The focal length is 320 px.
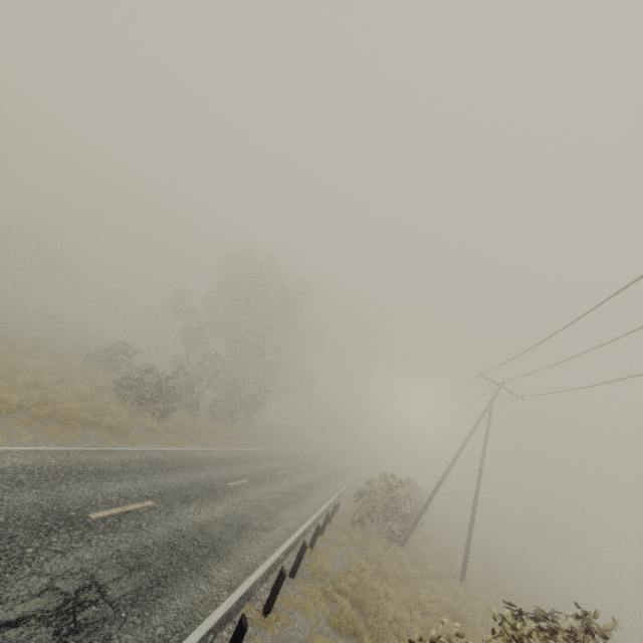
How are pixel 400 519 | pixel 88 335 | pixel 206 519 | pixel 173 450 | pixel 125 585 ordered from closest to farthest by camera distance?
pixel 125 585 → pixel 206 519 → pixel 173 450 → pixel 400 519 → pixel 88 335

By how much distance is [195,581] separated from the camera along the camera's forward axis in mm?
7242

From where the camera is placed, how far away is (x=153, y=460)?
12.9m

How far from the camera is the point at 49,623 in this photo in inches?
187

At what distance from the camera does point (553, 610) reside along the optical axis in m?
8.93

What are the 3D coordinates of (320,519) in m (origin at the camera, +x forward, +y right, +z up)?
(16.86, -0.03, -10.41)

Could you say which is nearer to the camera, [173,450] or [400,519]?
[173,450]

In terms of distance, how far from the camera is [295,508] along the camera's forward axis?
16.0 metres

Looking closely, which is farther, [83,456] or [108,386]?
[108,386]

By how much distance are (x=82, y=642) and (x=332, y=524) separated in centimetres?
1440

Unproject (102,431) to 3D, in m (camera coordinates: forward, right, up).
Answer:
(13.49, -9.17, -4.62)

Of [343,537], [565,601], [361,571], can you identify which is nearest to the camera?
[361,571]

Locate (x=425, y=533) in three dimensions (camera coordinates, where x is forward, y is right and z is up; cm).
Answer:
(2459, 795, -1625)

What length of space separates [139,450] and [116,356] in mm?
16968

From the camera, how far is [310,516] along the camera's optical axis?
52.7 feet

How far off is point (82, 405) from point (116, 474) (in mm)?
7765

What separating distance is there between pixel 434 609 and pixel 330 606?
5.59 meters

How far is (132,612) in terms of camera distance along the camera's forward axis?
564cm

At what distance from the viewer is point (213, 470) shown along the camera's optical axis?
599 inches

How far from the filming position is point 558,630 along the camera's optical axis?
196 inches

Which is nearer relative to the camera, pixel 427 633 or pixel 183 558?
pixel 183 558

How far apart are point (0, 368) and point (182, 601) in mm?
15257
